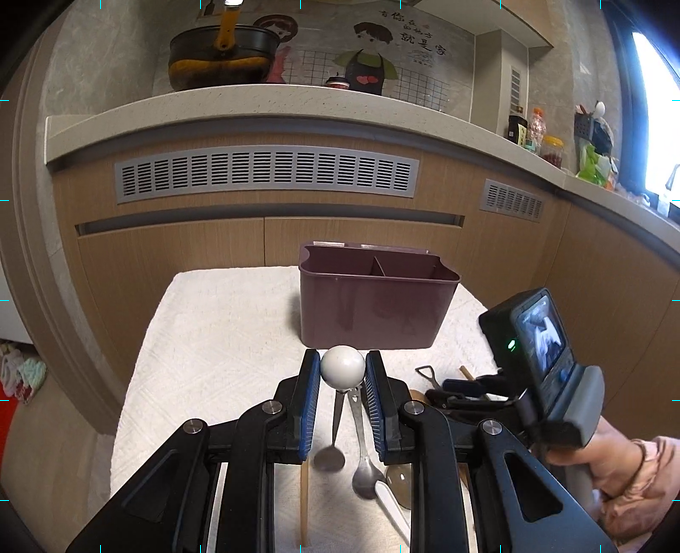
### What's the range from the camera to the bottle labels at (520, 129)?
It's about 71.7 centimetres away.

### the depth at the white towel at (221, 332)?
Looks like 31.3 centimetres.

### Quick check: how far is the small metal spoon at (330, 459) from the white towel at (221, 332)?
Roughly 21.0 centimetres in a straight line.

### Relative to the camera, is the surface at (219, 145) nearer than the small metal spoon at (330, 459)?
No.

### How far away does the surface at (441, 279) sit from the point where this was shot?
The surface at (441, 279) sits about 32.6 centimetres away.

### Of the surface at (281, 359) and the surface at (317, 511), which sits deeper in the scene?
The surface at (281, 359) is deeper.

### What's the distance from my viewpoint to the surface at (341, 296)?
About 27.6 centimetres.

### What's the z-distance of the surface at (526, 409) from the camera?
Somewhere near 12.4 centimetres.

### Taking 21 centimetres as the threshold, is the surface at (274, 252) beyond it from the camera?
Yes.

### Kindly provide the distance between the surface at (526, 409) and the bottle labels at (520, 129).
Straight line: 110.4 centimetres.

